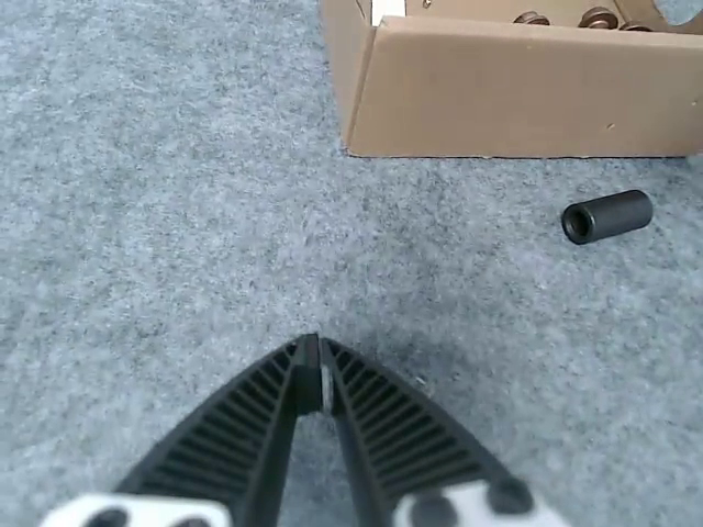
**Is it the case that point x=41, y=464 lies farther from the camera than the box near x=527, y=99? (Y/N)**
N

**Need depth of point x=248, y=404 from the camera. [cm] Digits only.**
10.4

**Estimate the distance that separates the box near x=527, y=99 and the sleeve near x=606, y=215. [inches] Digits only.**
2.4

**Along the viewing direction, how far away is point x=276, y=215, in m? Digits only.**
0.205

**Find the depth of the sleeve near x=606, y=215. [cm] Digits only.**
21.5

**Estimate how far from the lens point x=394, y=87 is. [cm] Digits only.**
19.2

